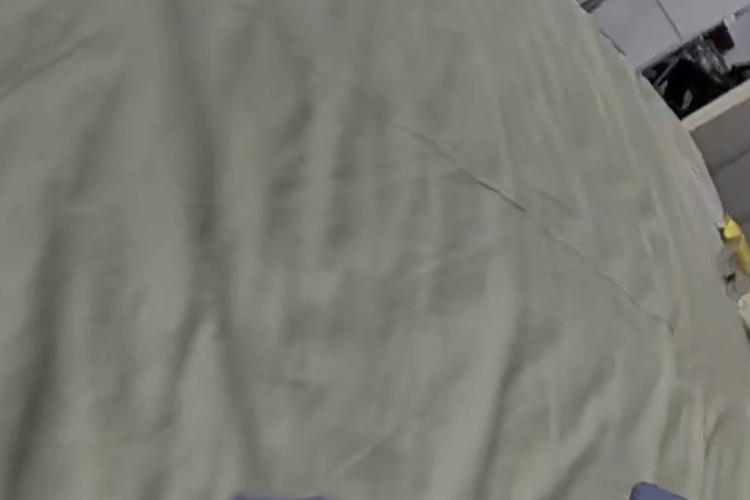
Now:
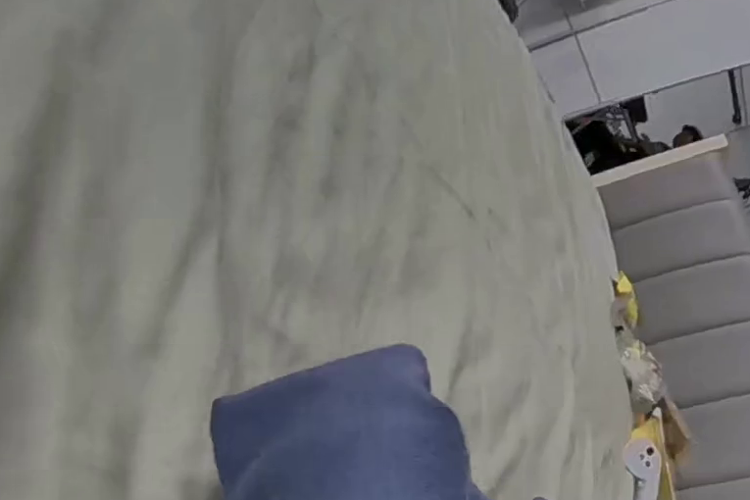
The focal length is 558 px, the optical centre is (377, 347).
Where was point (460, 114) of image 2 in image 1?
[497, 106]
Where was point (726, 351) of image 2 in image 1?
out of view
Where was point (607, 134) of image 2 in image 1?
[698, 69]
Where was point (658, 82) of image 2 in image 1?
[735, 5]
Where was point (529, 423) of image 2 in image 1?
[614, 403]
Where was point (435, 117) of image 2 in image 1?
[464, 119]
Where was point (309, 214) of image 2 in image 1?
[317, 266]
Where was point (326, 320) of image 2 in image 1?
[347, 359]
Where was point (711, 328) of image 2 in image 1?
out of view
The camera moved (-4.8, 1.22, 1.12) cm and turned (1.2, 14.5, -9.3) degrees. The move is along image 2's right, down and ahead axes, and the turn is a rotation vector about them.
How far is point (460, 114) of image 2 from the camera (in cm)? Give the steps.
Match in image 1: (497, 106)
Lens distortion: too large to triangulate
Depth by eye ≈ 41.3 cm
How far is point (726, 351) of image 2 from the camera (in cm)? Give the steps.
Match in image 1: out of view, so can't triangulate
Depth by eye ≈ 99.9 cm
